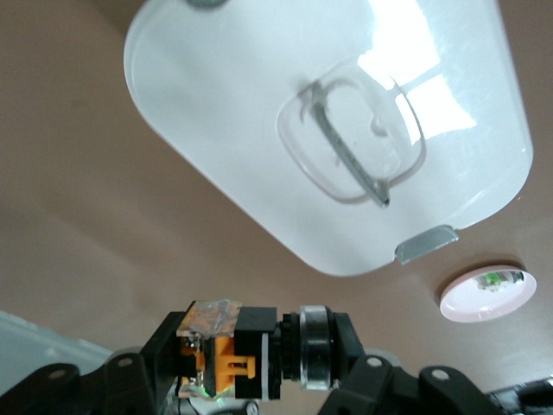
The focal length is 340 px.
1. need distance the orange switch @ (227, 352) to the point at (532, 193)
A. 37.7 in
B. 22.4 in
B. 22.4 in
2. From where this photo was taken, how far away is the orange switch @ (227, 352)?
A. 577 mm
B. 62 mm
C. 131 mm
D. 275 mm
C. 131 mm
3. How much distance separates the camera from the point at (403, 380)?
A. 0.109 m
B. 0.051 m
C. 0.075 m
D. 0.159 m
A. 0.109 m
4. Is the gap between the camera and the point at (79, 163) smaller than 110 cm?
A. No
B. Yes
B. Yes
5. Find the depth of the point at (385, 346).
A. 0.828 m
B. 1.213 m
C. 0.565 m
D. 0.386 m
A. 0.828 m
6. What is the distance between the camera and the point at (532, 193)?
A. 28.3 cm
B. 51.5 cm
B. 51.5 cm
